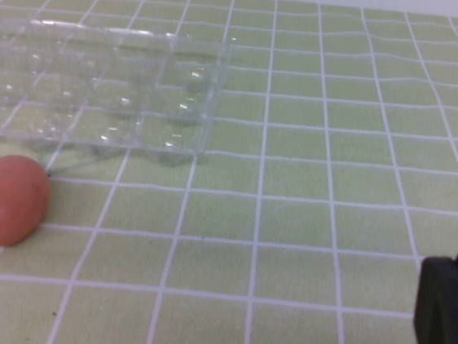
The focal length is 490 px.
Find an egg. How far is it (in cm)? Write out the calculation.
Pixel: (24, 180)
Edge pixels: (25, 156), (25, 237)
Apparent size = 237 − 156 = 81 px
True size ≈ 4.7 cm
Depth = focal length × true size ÷ apparent size = 490 × 4.7 ÷ 81 = 28.4 cm
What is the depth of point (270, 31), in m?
0.508
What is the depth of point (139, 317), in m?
0.259
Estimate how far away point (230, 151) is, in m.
0.361
